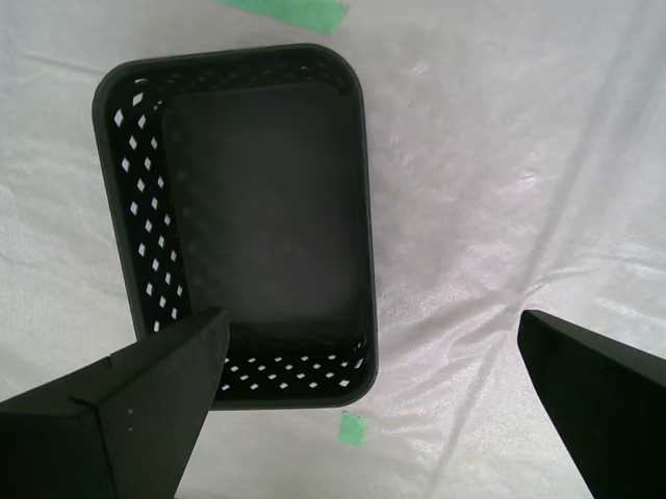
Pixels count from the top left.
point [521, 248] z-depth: 0.260 metres.
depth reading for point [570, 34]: 0.227 metres.
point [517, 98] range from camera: 0.238 metres.
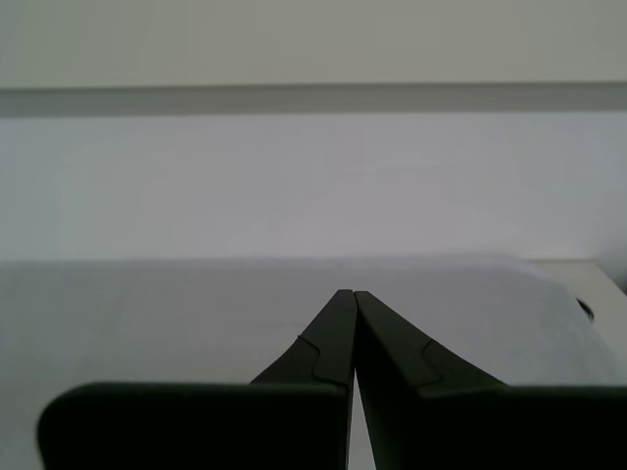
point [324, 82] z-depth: 0.363 metres.
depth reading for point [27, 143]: 0.431 metres.
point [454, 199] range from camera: 0.477 metres.
